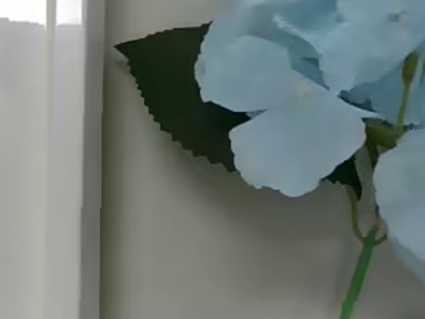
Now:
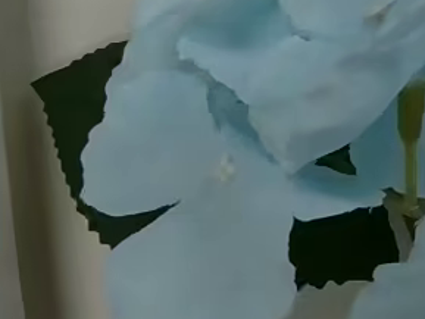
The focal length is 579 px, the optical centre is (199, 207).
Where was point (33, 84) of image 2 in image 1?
[116, 46]
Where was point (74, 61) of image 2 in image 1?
[149, 35]
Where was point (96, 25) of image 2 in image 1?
[165, 14]
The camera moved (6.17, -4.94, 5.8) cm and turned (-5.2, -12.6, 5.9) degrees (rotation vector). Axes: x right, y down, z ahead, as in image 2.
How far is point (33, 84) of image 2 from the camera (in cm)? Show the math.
Same point in image 1: (116, 46)
Lens distortion: small
With the camera's turn undone = (116, 46) rotated by (5.2, 12.6, -5.9) degrees = (224, -7)
Parallax in x = 224 - 33 = 191 px
Pixels from centre = 224 - 199 = 25 px
Depth = (focal length * move right - pixels from centre * move ahead) / parallax = (579 * 6.17 - 25 * 5.8) / 191 = (3572.43 - 145) / 191 = 3427.43 / 191 = 17.9 cm
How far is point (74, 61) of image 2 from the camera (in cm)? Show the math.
Same point in image 1: (149, 35)
Lens distortion: small
With the camera's turn undone = (149, 35) rotated by (5.2, 12.6, -5.9) degrees = (256, -25)
Parallax in x = 256 - 74 = 182 px
Pixels from centre = 256 - 199 = 57 px
Depth = (focal length * move right - pixels from centre * move ahead) / parallax = (579 * 6.17 - 57 * 5.8) / 182 = (3572.43 - 330.6) / 182 = 3241.83 / 182 = 17.8 cm
